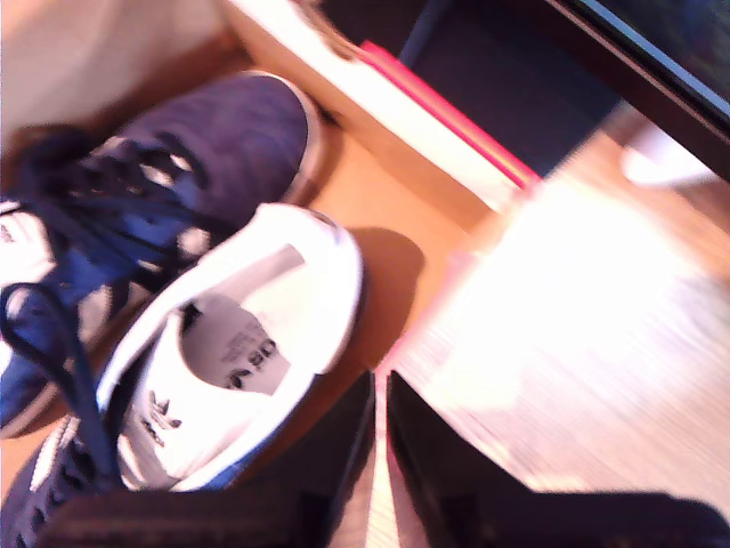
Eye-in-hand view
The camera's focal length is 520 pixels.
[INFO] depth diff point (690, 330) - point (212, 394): 8 cm
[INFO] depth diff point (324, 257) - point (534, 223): -10 cm
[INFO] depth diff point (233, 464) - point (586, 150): -11 cm
